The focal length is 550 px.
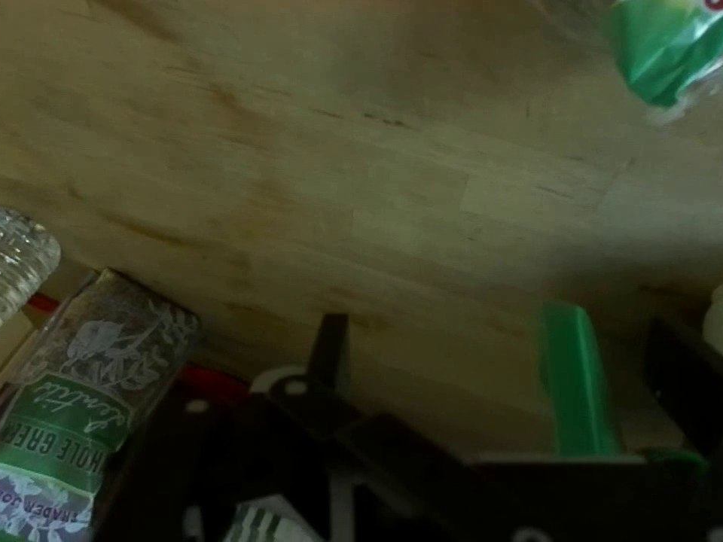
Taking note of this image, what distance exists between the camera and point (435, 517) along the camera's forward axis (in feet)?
0.241

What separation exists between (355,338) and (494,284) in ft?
0.424

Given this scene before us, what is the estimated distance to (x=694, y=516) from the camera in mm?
71

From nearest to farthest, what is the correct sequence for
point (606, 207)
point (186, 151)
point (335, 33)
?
1. point (335, 33)
2. point (606, 207)
3. point (186, 151)

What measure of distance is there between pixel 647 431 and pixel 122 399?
13.98 inches

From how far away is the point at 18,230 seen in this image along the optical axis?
0.388 metres

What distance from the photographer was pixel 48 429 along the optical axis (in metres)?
0.356

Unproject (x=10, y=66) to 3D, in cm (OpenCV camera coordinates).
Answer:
(-16.7, -9.8, 27.5)

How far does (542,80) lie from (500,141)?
0.104 feet

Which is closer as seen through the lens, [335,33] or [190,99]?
[335,33]

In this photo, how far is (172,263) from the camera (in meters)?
0.385

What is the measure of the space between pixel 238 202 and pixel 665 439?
1.043 feet

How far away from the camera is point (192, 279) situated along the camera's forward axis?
39.3 centimetres

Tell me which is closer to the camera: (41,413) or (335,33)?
(335,33)

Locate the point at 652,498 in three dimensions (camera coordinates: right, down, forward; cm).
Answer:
(4.6, 3.6, 8.5)

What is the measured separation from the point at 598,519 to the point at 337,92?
0.185 m

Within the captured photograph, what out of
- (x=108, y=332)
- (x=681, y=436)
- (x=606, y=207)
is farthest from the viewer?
(x=108, y=332)

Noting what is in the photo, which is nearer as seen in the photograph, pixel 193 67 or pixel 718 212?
pixel 718 212

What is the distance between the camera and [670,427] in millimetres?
349

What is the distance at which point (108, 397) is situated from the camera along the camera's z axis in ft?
1.236

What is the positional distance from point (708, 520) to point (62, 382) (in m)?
0.386

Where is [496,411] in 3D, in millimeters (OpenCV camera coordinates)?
(102, 106, 412)

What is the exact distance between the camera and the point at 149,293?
0.420m
